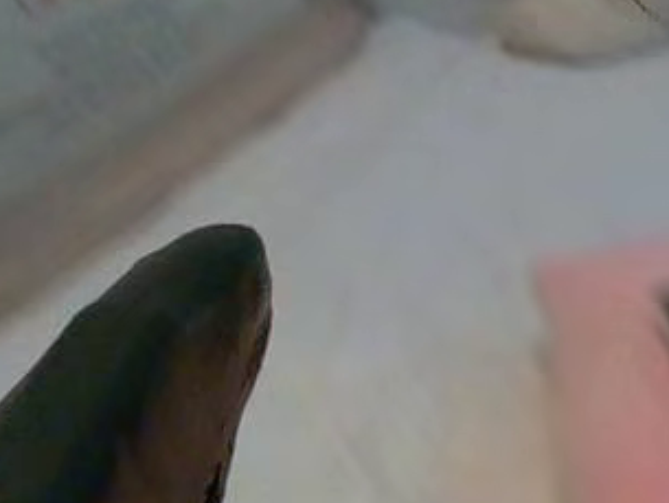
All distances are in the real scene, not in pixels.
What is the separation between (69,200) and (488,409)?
473mm

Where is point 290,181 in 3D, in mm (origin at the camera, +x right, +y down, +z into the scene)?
(-40, -70, 891)

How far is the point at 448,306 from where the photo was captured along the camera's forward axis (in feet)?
2.09

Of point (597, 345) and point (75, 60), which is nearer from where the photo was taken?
point (597, 345)

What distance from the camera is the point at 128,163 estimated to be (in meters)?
0.91

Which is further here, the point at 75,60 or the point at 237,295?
the point at 75,60

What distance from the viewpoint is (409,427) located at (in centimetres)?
52.2

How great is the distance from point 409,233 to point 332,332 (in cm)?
15.0

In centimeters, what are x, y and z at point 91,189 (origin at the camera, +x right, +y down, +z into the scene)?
(-21.9, -5.8, 86.0)

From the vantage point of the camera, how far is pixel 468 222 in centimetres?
75.0

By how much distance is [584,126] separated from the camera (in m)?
0.89

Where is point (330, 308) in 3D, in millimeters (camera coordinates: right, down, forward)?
(-1, 41, 664)

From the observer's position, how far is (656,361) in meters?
0.32

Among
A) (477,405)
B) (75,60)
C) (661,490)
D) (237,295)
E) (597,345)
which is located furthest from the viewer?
(75,60)

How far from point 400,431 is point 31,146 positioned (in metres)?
0.45

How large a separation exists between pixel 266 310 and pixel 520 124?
2.796ft

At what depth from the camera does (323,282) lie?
2.299 ft

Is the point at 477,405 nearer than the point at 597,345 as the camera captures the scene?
No

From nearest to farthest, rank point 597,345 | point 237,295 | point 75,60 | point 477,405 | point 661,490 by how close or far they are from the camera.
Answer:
1. point 237,295
2. point 661,490
3. point 597,345
4. point 477,405
5. point 75,60

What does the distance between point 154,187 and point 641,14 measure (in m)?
0.62

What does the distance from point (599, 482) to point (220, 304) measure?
0.24m

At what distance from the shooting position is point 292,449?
52.6cm

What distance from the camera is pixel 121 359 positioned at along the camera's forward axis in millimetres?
75
